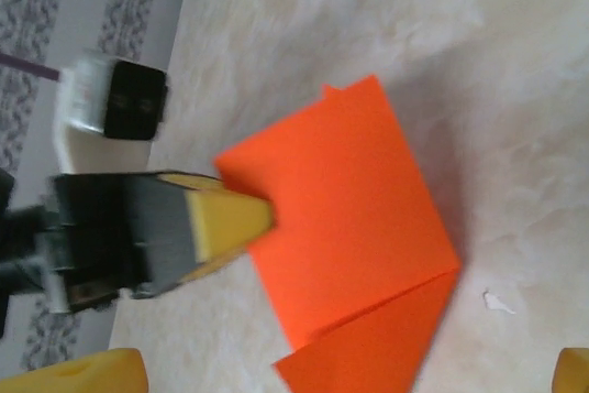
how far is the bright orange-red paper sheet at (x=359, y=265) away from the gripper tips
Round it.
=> 11cm
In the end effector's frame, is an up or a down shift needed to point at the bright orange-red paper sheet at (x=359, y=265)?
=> down
